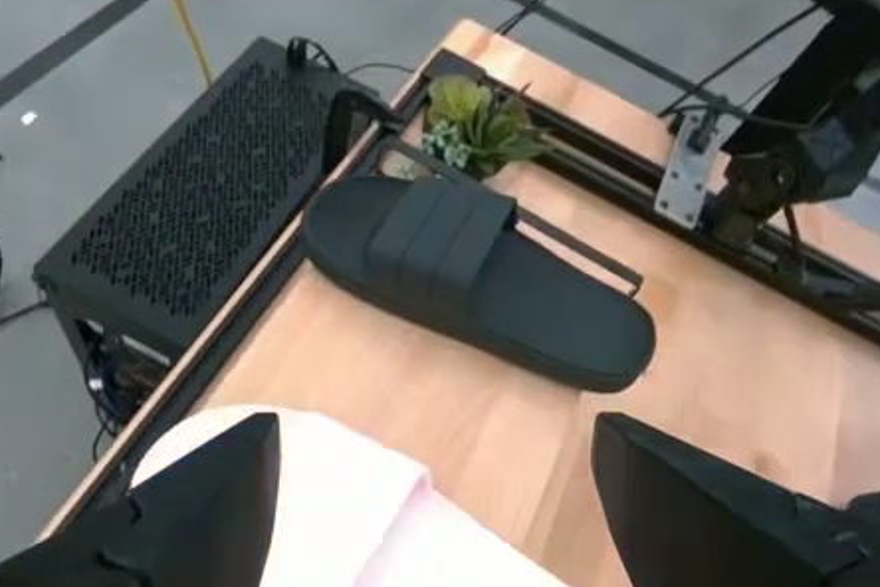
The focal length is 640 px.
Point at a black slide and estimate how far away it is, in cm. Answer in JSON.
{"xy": [419, 246], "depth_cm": 38.3}
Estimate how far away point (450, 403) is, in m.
0.40
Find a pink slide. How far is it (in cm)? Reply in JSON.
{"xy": [393, 584], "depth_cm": 30.3}
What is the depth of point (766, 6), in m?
2.71
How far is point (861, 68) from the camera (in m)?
0.84
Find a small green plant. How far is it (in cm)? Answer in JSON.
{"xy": [482, 133], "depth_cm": 61.4}
